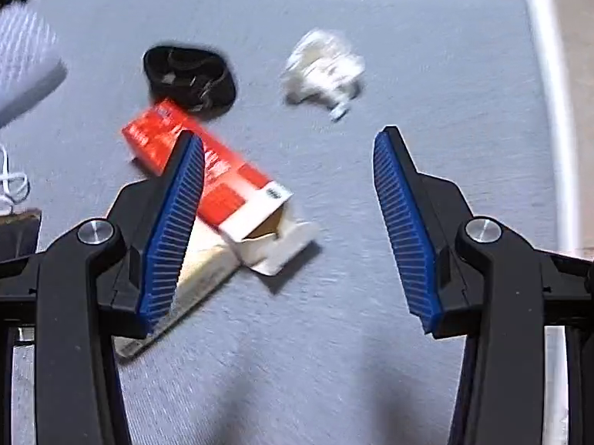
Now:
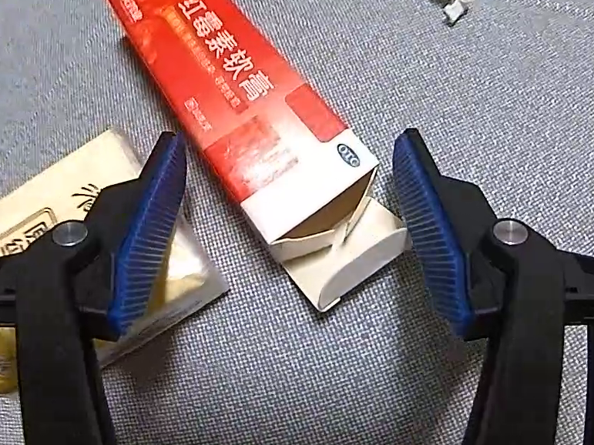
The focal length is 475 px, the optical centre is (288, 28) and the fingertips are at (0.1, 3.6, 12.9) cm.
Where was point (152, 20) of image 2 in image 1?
[154, 142]
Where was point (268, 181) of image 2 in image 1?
[231, 213]
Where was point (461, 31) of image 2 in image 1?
[343, 123]
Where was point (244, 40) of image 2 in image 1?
[212, 145]
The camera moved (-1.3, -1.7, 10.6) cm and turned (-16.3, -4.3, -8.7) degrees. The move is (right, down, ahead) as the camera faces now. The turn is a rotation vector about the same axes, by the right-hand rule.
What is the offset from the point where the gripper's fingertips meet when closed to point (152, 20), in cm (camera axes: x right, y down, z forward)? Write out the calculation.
Match in image 1: (154, 142)
Lens distortion: too large to triangulate
Estimated depth ≈ 14.8 cm
Right of the camera ≈ -4.4 cm
Down from the camera ≈ -0.3 cm
From the fingertips = (right, down, depth) − fingertips = (-4.4, -0.3, 14.8) − (0.1, 3.6, 12.9) = (-4.5, -3.9, 1.9) cm
Between the fingers? no
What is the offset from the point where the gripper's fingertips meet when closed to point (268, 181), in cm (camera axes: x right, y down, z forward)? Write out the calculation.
Match in image 1: (231, 213)
Lens distortion: too large to triangulate
Estimated depth ≈ 11.1 cm
Right of the camera = (x − centre x) × depth ÷ focal length = (268 − 288) × 11.1 ÷ 475 = -0.5 cm
Down from the camera = (y − centre y) × depth ÷ focal length = (181 − 28) × 11.1 ÷ 475 = 3.6 cm
From the fingertips = (right, down, depth) − fingertips = (-0.5, 3.6, 11.1) − (0.1, 3.6, 12.9) = (-0.6, 0.0, -1.8) cm
Between the fingers? yes
